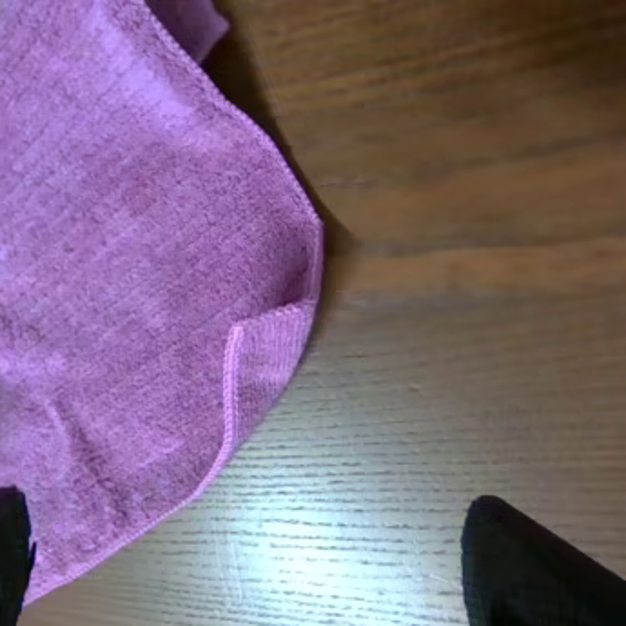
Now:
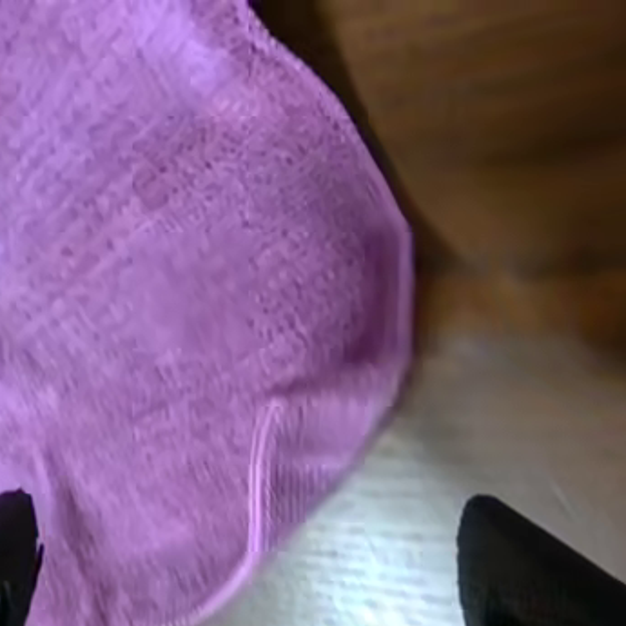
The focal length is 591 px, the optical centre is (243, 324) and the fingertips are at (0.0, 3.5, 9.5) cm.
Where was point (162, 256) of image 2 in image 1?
[146, 248]
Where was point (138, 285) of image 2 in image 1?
[128, 270]
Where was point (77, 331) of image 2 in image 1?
[78, 308]
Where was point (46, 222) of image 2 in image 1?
[49, 227]
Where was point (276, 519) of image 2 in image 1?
[243, 418]
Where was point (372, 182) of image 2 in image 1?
[296, 193]
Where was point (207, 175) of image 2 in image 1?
[178, 189]
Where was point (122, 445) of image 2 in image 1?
[123, 389]
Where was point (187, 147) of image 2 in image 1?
[162, 170]
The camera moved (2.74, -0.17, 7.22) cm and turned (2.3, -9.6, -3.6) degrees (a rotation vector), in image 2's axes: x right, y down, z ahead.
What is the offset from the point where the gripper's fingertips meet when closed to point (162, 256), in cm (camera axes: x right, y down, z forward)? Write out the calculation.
Match in image 1: (146, 248)
Lens distortion: small
Corrected for the turn = (146, 248) rotated by (-2.3, 9.6, 3.6) degrees = (250, 270)
Disparity in x = 250 - 162 = 88 px
Pixels from centre = 250 - 243 = 7 px
Depth = (focal length * move right - pixels from centre * move ahead) / disparity = (591 * 2.74 - 7 * 7.22) / 88 = (1619.34 - 50.54) / 88 = 1568.8 / 88 = 17.8 cm
Right of the camera = (x - centre x) * depth / focal length = (162 - 243) * 17.8 / 591 = -2.4 cm
Down from the camera = (y - centre y) * depth / focal length = (256 - 324) * 17.8 / 591 = -2.0 cm
From the fingertips = (right, down, depth) - fingertips = (-2.4, -2.0, 17.8) - (0.0, 3.5, 9.5) = (-2.4, -5.5, 8.3) cm
Is that point where the fingertips would close? no
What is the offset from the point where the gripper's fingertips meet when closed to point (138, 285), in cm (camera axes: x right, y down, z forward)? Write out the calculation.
Match in image 1: (128, 270)
Lens distortion: small
Corrected for the turn = (128, 270) rotated by (-2.3, 9.6, 3.6) degrees = (231, 291)
Disparity in x = 231 - 138 = 93 px
Pixels from centre = 231 - 243 = -12 px
Depth = (focal length * move right - pixels from centre * move ahead) / disparity = (591 * 2.74 - (-12) * 7.22) / 93 = (1619.34 - (-86.64)) / 93 = 1705.98 / 93 = 18.3 cm
Right of the camera = (x - centre x) * depth / focal length = (138 - 243) * 18.3 / 591 = -3.3 cm
Down from the camera = (y - centre y) * depth / focal length = (285 - 324) * 18.3 / 591 = -1.2 cm
From the fingertips = (right, down, depth) - fingertips = (-3.3, -1.2, 18.3) - (0.0, 3.5, 9.5) = (-3.3, -4.7, 8.8) cm
Is that point where the fingertips would close? no
